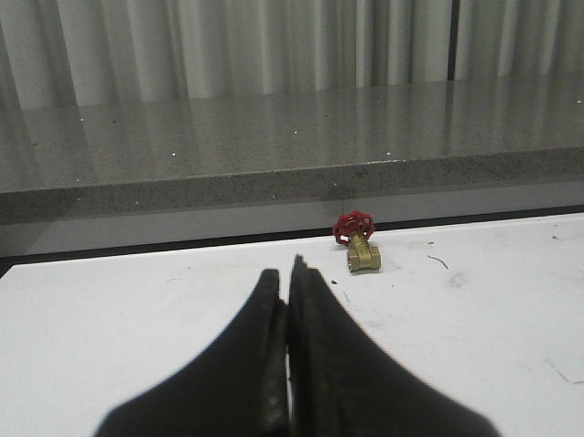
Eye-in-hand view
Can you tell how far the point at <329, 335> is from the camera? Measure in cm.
8.5
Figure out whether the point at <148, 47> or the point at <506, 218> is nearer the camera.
point at <506, 218>
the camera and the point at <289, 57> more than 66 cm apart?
Yep
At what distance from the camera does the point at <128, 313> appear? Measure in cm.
45.6
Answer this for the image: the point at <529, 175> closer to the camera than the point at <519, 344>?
Nope
